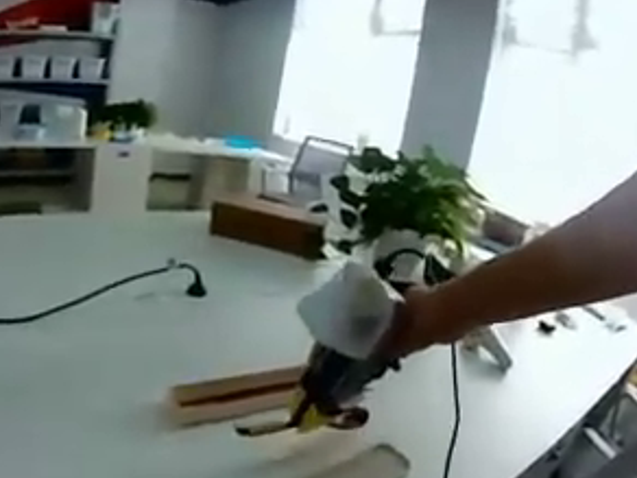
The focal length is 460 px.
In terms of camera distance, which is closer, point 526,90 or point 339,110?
point 526,90

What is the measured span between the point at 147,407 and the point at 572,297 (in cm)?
47.0

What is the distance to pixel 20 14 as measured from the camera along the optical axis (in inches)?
165.51

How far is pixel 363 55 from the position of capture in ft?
12.854

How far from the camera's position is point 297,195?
11.578 ft

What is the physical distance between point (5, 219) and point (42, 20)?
4870 mm

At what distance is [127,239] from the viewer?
1.063 metres

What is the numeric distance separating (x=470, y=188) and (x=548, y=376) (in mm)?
565

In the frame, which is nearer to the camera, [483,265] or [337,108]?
[483,265]

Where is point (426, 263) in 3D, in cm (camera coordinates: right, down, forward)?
(30.3, 5.9, 127.5)

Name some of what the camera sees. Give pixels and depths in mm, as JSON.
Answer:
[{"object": "wooden case", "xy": [232, 391], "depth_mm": 540}, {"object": "potted plant", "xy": [413, 199], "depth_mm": 1229}]

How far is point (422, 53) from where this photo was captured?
10.779 ft

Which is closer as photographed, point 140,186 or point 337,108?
point 140,186

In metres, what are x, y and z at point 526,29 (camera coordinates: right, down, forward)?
(1.440, -1.453, 2.671)

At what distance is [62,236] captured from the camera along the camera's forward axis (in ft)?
3.214

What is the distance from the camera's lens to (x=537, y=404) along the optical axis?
736mm

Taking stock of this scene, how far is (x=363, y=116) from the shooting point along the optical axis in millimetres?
3913

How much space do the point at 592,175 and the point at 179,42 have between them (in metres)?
4.980
